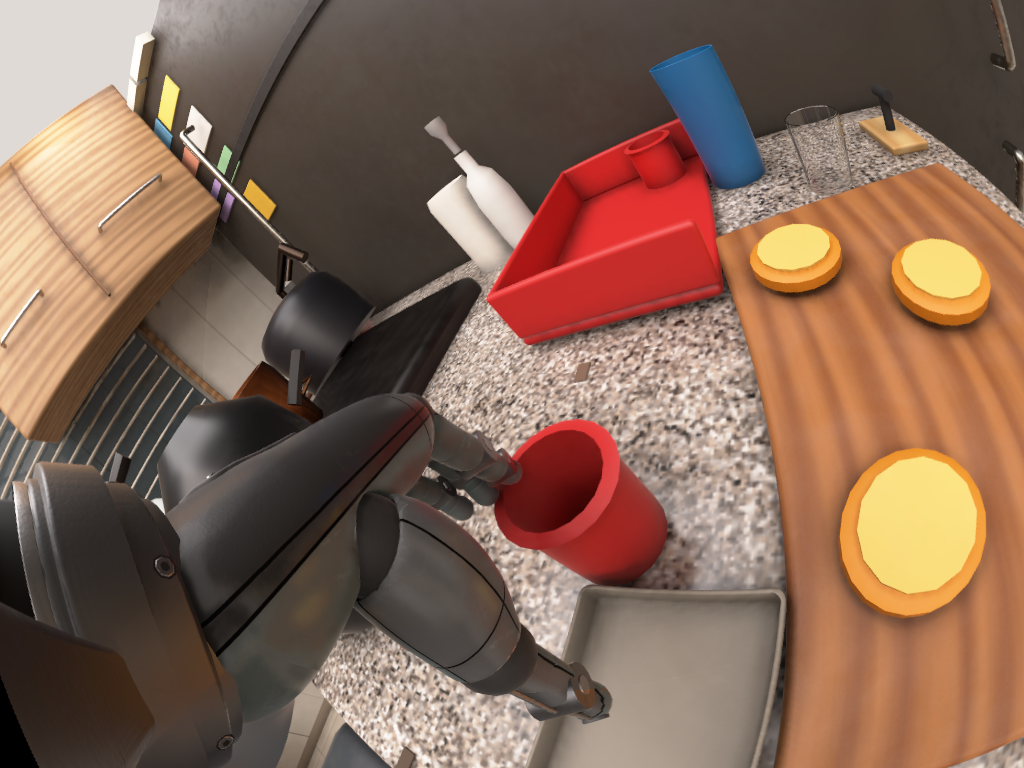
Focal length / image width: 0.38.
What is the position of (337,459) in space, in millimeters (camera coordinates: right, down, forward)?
(-40, 17, 83)

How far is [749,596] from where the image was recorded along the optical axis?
0.17m

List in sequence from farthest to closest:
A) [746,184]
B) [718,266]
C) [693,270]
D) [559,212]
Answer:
[559,212]
[746,184]
[718,266]
[693,270]

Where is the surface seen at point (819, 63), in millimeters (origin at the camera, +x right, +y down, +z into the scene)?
(506, -527, 345)

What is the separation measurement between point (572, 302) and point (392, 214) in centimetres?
74.3

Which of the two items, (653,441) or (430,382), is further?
(430,382)

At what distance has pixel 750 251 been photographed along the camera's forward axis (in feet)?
1.10

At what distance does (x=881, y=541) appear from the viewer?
0.385 ft

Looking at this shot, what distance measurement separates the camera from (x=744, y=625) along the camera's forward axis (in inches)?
6.64

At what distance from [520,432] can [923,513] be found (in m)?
0.36

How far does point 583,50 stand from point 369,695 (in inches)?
37.44

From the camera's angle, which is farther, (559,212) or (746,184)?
(559,212)

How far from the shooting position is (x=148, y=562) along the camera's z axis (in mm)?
35

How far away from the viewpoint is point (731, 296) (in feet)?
1.13

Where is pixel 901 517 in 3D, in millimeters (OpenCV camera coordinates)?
(189, 65, 115)

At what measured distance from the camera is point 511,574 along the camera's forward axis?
30.3 centimetres

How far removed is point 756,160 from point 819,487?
47.3cm

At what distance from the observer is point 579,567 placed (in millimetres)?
221

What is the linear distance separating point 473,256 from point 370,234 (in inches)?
16.47

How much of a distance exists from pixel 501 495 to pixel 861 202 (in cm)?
45.4

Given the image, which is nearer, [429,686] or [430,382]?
[429,686]

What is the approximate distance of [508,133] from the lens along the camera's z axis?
683 mm

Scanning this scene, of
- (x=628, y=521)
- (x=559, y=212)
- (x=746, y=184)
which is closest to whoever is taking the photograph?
(x=628, y=521)
